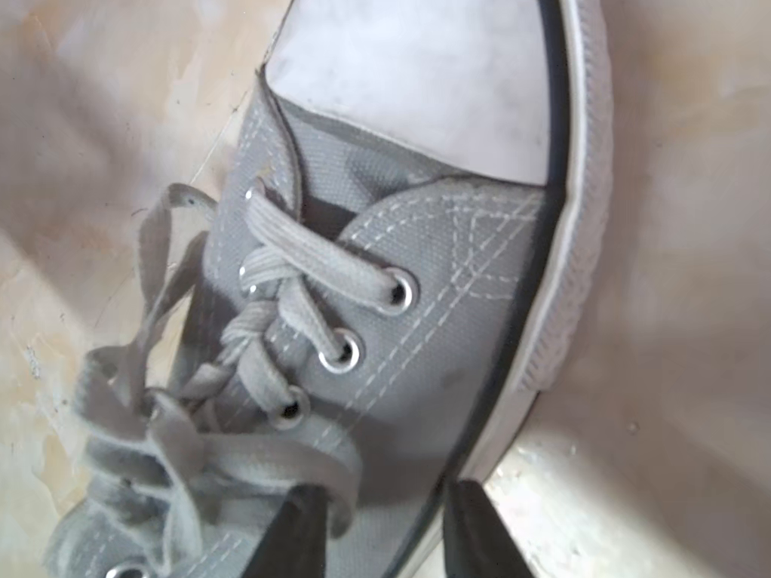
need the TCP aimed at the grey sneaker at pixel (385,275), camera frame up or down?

up

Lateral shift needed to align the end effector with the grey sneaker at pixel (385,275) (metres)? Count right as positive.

+0.001

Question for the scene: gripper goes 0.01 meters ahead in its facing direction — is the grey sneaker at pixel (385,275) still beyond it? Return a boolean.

true

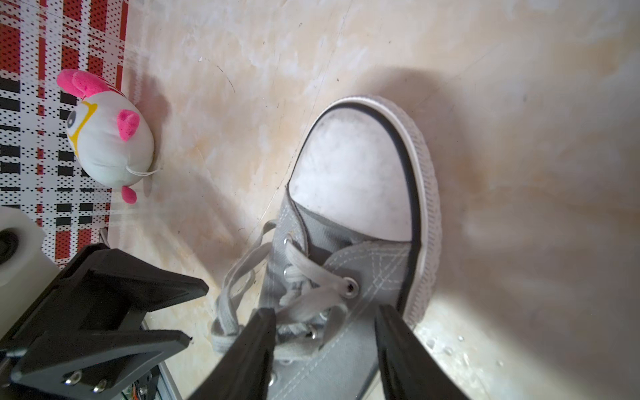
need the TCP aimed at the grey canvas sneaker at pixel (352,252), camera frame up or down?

up

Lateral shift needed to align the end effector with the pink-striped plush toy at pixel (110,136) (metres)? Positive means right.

-0.273

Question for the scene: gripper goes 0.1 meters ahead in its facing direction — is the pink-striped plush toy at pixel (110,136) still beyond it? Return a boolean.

true

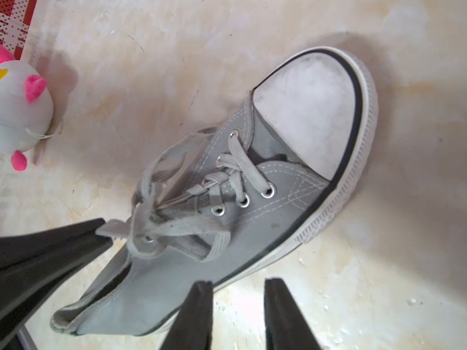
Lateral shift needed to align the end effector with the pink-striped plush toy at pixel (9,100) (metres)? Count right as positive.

-0.302

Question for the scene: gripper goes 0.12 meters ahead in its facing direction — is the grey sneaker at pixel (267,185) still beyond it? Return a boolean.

false

